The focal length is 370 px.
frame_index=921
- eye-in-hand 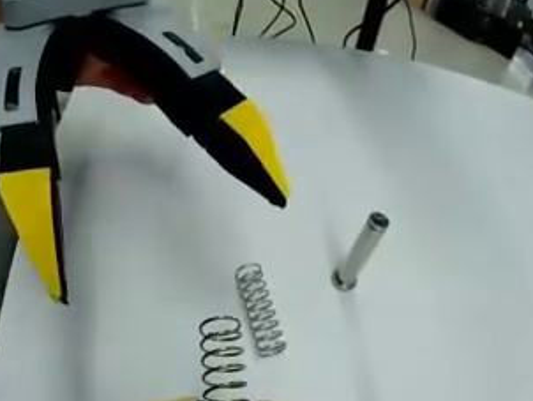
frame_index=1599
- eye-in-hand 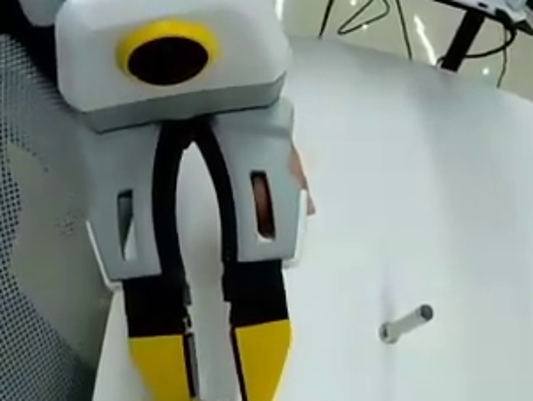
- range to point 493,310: 29 cm
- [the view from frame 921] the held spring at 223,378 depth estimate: 17 cm
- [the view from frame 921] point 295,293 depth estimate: 22 cm
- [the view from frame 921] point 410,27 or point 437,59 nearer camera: Point 437,59
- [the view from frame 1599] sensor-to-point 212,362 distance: 24 cm
